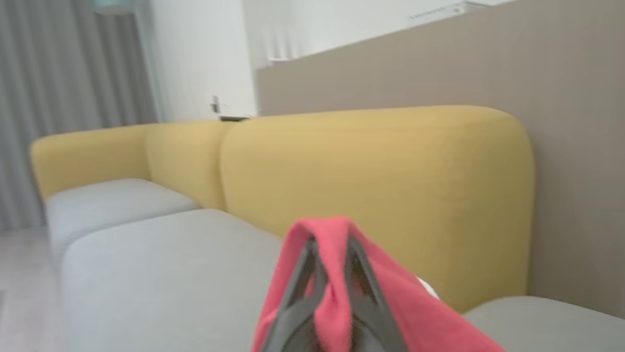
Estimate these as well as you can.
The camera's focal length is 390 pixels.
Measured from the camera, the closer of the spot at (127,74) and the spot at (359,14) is the spot at (359,14).
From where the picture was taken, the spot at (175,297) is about 0.75 metres away.
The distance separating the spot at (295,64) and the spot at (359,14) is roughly 0.33 metres.
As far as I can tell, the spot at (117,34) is 3.23 metres from the camera.
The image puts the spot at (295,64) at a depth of 1.60 metres.
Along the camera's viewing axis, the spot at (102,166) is 2.46 metres out.
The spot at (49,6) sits 2.97 metres from the camera.
